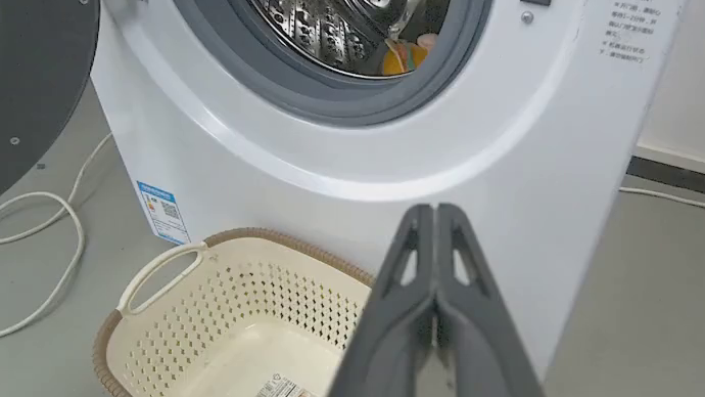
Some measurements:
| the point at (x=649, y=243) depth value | 78.7cm. |
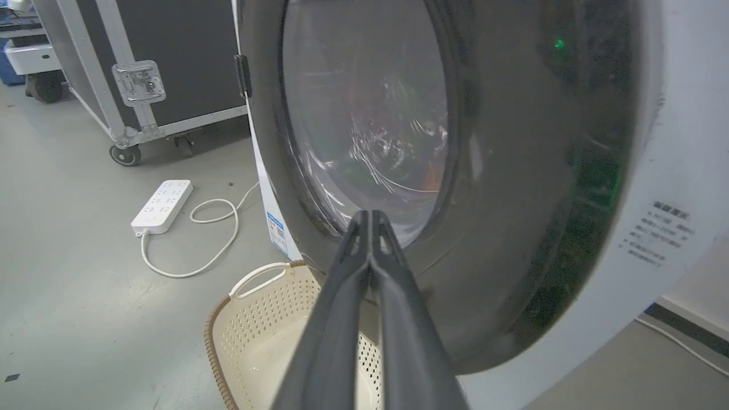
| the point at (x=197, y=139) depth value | 127.2cm. |
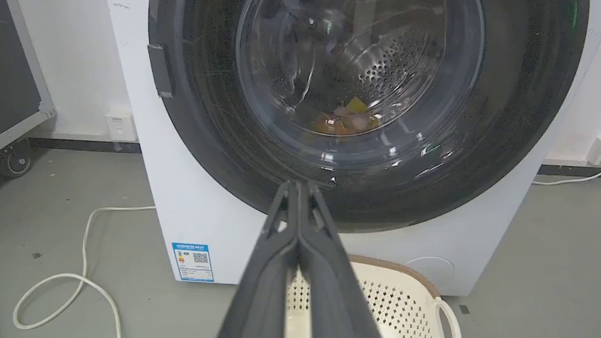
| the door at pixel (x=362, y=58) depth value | 42.3cm. |
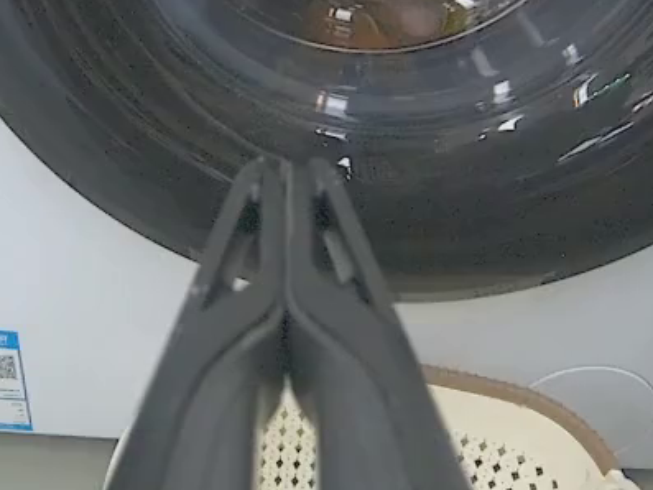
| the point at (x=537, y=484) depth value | 58.4cm. |
